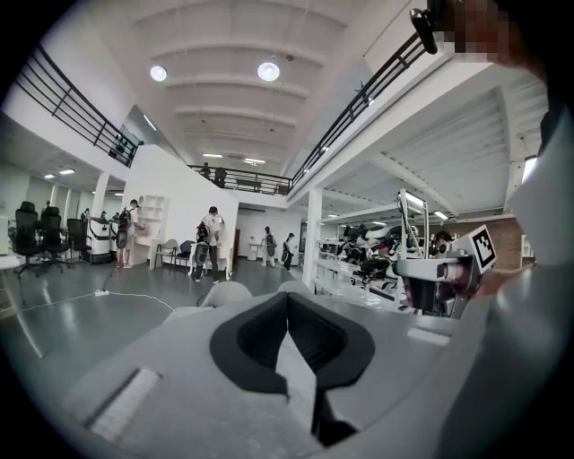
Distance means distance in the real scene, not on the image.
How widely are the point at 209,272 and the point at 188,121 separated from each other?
6.97 meters

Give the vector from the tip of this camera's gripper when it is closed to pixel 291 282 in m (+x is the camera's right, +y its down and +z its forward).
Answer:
(0.034, 0.447, 1.039)

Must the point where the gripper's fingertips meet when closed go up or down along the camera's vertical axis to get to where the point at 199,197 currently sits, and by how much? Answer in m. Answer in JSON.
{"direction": "up", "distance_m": 0.879}

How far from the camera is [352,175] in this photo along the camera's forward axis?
9.231ft

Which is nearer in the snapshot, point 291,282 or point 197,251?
point 291,282

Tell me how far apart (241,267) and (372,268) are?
4.04 metres

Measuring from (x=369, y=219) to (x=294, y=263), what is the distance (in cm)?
407.6

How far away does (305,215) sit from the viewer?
244.30 inches

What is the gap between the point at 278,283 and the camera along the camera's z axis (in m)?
3.37

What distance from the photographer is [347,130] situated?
173.8 centimetres

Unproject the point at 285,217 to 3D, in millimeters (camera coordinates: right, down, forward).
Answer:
(-29, -435, 6259)

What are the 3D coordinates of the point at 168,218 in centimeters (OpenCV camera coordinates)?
(-327.9, -23.4, 305.6)

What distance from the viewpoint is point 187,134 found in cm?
549.9

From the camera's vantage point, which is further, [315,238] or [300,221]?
[300,221]

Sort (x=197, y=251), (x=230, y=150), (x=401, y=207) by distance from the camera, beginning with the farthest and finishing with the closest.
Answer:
(x=230, y=150), (x=197, y=251), (x=401, y=207)

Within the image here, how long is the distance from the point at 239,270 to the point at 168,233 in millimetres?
2365

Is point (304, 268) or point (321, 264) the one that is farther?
point (304, 268)

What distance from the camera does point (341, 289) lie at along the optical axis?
2.33 metres

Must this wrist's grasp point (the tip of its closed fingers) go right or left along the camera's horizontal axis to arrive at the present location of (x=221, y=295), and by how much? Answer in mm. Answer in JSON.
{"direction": "left", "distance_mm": 455}

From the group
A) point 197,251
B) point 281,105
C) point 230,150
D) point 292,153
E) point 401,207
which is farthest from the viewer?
point 230,150

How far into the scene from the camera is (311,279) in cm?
297.5

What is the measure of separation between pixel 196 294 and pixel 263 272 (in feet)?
7.58

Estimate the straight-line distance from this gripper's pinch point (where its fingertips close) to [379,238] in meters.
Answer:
1.72

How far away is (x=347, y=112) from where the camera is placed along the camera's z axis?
2159mm

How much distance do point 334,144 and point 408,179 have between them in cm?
166.1

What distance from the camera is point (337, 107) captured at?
3156 mm

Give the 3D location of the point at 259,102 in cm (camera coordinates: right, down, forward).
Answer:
(-109.9, -514.1, 437.0)
